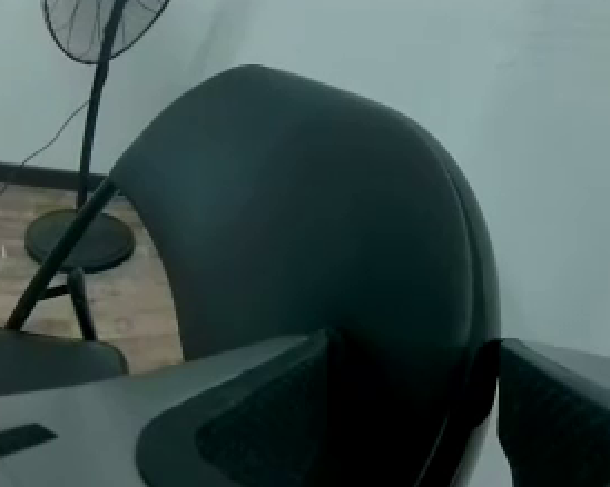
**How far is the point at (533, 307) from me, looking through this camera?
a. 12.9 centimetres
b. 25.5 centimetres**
b.

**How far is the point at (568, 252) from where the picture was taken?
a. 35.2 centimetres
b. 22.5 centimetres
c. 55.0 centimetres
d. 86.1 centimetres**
b.

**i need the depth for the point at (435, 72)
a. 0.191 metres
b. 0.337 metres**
b.

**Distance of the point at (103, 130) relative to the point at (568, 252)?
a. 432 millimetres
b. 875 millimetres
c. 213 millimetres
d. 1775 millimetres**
d.

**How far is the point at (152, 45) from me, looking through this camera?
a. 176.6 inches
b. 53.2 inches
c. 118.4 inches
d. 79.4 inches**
b.

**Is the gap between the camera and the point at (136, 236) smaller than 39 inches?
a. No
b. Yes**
a.

